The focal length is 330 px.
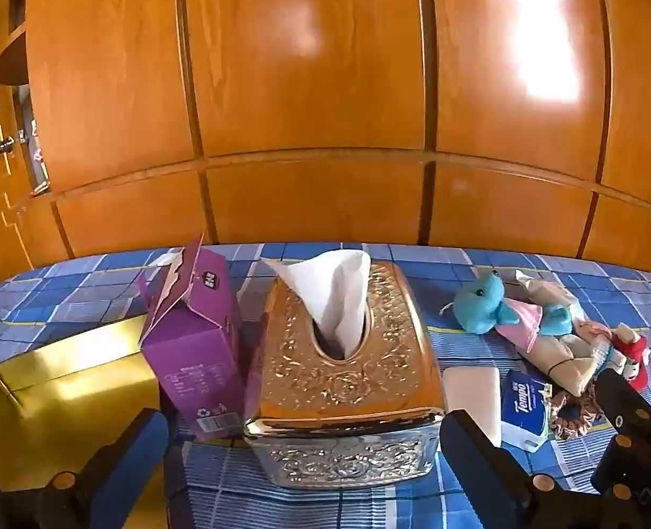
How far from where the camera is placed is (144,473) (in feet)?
0.240

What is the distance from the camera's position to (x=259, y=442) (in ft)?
0.531

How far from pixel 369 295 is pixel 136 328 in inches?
10.45

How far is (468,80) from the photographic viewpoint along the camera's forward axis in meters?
0.437

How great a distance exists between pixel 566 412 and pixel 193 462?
1.195 ft

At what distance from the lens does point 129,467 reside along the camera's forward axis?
66mm

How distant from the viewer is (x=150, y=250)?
0.569 metres

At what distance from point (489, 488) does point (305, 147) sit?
512 millimetres

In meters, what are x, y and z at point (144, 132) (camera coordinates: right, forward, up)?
(-0.309, 0.484, 0.246)

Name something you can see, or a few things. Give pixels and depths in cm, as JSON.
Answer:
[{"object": "tissue box", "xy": [348, 363], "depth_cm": 18.4}, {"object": "gold box", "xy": [55, 406], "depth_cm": 25.8}, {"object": "purple carton", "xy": [199, 347], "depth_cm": 19.3}]

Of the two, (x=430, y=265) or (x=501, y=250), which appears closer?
(x=430, y=265)

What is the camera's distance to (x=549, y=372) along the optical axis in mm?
281

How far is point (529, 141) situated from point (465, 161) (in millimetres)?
136

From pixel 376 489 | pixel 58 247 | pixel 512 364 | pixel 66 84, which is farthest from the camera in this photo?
pixel 58 247

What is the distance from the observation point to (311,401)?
0.166 m

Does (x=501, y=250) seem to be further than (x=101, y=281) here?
Yes

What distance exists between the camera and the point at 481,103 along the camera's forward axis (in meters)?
0.454

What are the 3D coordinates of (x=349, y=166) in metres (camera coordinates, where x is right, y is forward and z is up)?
(0.040, 0.522, 0.162)
